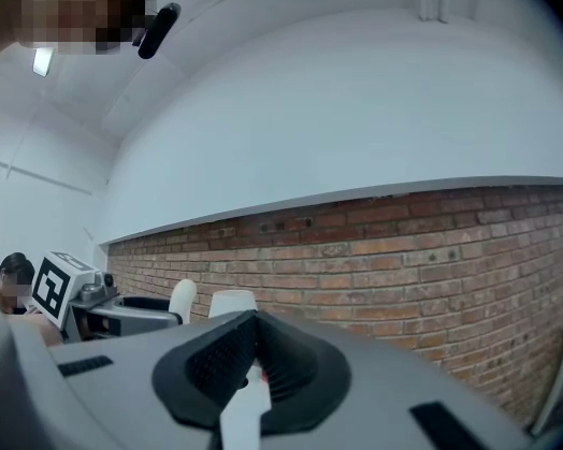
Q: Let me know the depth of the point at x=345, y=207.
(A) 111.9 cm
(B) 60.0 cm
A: (B)
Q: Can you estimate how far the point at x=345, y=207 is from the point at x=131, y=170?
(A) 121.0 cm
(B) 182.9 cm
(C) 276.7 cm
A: (B)
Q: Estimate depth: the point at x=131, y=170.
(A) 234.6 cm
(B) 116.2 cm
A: (B)
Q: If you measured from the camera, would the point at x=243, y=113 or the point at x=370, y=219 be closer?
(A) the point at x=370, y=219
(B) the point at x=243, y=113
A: (A)
